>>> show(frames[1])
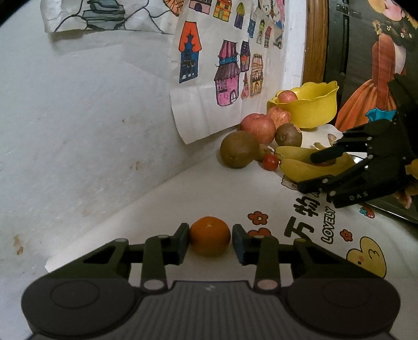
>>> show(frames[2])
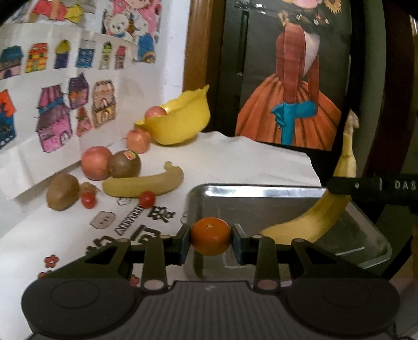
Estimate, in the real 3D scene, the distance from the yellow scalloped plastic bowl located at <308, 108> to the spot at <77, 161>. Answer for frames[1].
Approximately 48.7 cm.
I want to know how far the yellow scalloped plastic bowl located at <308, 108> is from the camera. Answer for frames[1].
The yellow scalloped plastic bowl located at <308, 108> sits about 41.9 cm away.
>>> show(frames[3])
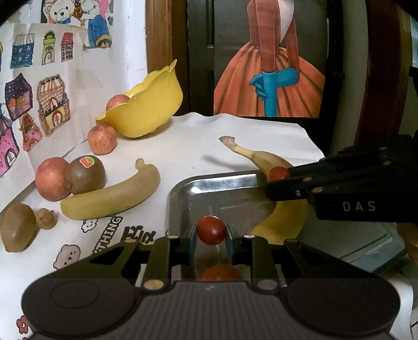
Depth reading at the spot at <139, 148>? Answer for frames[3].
I'd say 36.7 cm.
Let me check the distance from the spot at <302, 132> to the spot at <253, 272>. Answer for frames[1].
roughly 45.6 cm
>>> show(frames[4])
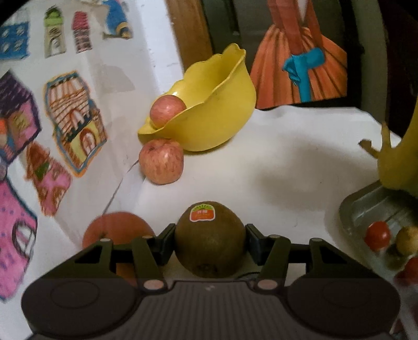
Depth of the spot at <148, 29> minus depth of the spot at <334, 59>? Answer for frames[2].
-29.3 cm.
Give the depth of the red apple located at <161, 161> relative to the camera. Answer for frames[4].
That's 23.5 cm.
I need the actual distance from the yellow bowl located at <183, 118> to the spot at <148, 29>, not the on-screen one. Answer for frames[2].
Roughly 30.9 cm in a straight line.
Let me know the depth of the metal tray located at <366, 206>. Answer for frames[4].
15.2 cm or so.
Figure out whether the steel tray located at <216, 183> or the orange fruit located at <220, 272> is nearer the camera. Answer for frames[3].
Pretty sure it's the orange fruit.
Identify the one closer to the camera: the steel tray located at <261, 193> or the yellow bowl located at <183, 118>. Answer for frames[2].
The steel tray, I think.
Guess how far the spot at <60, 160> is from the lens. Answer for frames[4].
About 13.4 cm.
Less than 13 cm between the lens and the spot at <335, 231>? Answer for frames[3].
nope
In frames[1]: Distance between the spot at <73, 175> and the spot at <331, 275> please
It comes to 18.1 cm.
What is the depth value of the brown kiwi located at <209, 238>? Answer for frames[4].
Somewhere near 11.4 cm.
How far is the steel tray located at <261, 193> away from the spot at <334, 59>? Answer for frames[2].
approx 93.3 cm
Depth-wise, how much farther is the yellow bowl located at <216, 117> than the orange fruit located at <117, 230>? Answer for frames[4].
By about 11.7 cm.
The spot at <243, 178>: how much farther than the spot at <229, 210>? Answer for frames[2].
The spot at <243, 178> sits 9.8 cm further back.
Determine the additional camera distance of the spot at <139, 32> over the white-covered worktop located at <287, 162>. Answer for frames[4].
Looks like 5.9 cm.
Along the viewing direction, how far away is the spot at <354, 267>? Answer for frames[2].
It's about 5.8 cm away.
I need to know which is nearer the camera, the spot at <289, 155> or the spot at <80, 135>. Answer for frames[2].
The spot at <80, 135> is nearer the lens.
